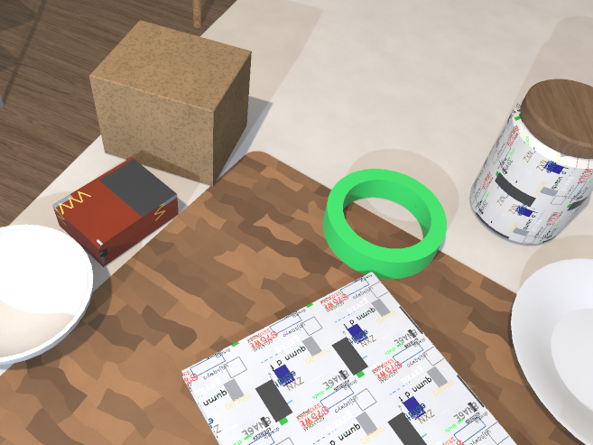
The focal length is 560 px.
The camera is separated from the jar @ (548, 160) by 0.434 metres.
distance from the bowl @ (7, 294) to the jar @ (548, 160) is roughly 0.418 metres
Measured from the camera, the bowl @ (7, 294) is 0.413 metres away.
